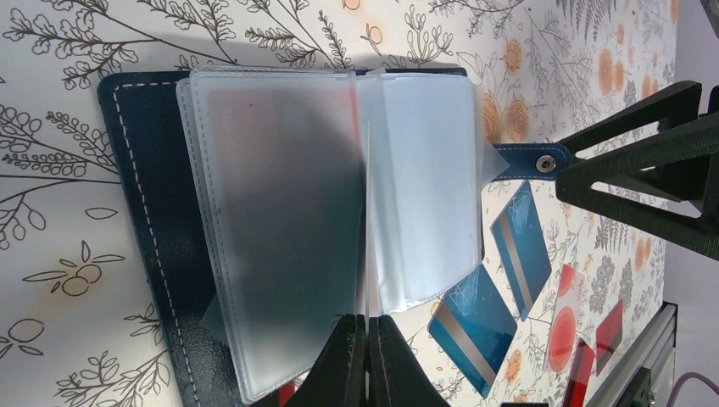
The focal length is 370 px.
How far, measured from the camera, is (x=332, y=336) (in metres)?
0.08

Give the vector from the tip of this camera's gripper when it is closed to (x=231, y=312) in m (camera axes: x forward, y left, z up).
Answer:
(0.008, 0.038, 0.004)

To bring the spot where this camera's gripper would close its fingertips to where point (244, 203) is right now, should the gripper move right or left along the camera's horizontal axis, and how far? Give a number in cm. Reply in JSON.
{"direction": "left", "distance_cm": 3.4}

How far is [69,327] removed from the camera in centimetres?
9.0

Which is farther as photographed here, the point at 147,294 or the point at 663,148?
the point at 663,148

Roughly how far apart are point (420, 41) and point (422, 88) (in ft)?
0.11

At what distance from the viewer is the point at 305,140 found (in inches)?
4.50

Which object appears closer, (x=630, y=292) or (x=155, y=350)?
(x=155, y=350)

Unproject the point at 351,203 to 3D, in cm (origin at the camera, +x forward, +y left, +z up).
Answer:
(12.9, 0.3, -0.1)

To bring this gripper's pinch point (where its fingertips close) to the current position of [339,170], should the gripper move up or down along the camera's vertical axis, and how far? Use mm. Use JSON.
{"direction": "up", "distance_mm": 45}

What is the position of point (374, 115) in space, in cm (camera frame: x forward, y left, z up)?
(13.5, -0.5, 3.2)

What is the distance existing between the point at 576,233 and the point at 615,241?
0.12m

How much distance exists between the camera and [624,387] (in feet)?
1.41

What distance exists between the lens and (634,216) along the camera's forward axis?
17.0 centimetres

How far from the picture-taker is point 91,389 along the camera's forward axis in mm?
94

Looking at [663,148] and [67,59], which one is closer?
[67,59]

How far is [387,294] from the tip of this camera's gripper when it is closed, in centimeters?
5.0

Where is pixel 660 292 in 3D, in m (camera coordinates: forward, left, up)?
(0.547, -0.452, -0.136)

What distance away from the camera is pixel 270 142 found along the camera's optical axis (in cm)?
10.6

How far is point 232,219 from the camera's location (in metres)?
0.10

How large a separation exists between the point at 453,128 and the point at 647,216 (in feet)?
0.33

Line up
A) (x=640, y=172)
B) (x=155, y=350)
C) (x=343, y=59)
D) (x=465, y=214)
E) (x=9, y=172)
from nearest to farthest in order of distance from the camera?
1. (x=9, y=172)
2. (x=155, y=350)
3. (x=343, y=59)
4. (x=465, y=214)
5. (x=640, y=172)

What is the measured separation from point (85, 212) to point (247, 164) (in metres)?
0.04

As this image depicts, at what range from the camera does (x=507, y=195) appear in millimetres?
228

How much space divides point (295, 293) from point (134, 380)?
0.05 m

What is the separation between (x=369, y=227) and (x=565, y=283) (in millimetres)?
239

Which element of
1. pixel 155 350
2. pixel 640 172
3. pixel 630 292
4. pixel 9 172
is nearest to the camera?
pixel 9 172
